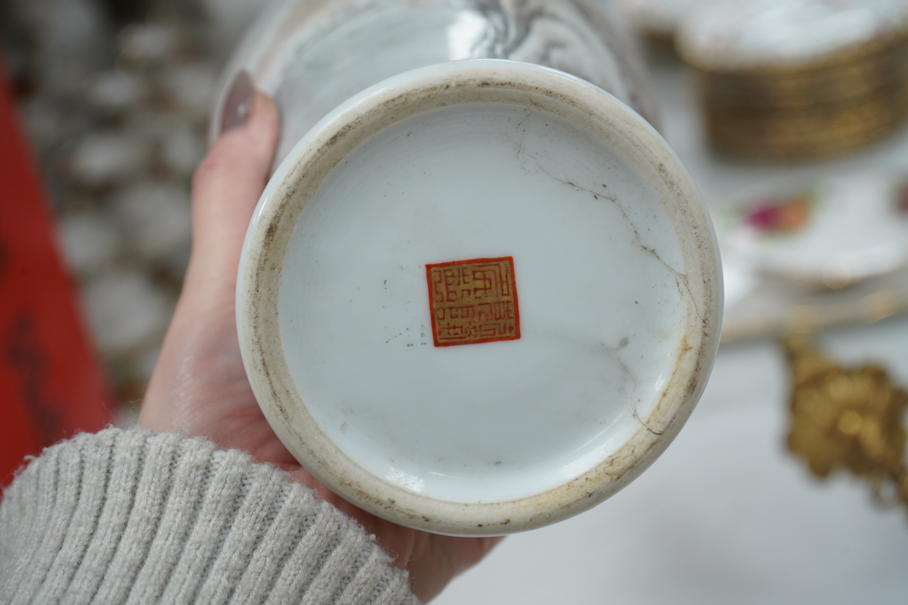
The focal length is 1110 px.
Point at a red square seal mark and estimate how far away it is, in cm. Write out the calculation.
Position in the image: (473, 301)
Opposite edges: (428, 301), (516, 302)
Size in the image = √((516 − 428)² + (302 − 301)²) = 88 px
Actual size ≈ 2.1 cm
Distance = focal length × actual size / size in the image = 1110 × 2.1 / 88 = 26.5 cm
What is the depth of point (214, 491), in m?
0.276
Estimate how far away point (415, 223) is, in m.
0.264
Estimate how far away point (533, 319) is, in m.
0.270
